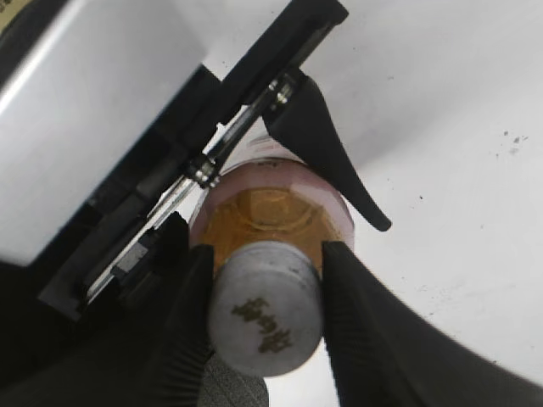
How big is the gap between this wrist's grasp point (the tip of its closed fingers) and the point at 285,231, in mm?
14

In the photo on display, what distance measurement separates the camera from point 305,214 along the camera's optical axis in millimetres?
132

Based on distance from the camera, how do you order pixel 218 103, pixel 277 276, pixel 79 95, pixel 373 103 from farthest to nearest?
pixel 373 103 → pixel 218 103 → pixel 277 276 → pixel 79 95

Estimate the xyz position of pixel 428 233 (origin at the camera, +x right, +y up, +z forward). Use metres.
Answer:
(0.116, -0.034, 0.311)

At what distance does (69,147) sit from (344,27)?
252mm

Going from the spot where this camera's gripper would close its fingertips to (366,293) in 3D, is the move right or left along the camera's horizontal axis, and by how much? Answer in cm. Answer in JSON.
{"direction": "right", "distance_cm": 2.1}

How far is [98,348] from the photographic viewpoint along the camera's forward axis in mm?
71

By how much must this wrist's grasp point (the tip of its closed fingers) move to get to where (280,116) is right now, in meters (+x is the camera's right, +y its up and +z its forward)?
(0.003, 0.049, 0.016)

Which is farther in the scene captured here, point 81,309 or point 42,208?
point 81,309

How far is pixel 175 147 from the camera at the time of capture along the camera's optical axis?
12.1cm

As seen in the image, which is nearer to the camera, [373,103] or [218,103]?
[218,103]

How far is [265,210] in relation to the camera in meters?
0.130

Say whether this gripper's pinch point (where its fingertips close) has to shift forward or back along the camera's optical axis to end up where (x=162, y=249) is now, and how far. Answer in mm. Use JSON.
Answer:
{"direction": "forward", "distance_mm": 40}

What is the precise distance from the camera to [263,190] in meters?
0.133

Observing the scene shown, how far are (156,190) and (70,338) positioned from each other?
8.3 centimetres

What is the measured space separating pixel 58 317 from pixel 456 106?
0.271m

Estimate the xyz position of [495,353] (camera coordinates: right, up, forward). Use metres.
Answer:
(0.173, -0.129, 0.326)

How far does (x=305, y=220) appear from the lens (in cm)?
13.1

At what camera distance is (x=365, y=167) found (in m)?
0.304

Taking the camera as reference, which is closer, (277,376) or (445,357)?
(445,357)

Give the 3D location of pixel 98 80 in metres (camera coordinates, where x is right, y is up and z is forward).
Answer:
(-0.028, 0.017, 0.066)

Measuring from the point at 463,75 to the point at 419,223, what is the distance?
0.109 m

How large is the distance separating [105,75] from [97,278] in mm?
122

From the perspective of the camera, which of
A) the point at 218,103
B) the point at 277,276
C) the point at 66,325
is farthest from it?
the point at 66,325

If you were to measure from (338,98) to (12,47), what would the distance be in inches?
9.89

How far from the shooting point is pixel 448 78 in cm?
29.0

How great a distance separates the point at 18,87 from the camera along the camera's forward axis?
63 mm
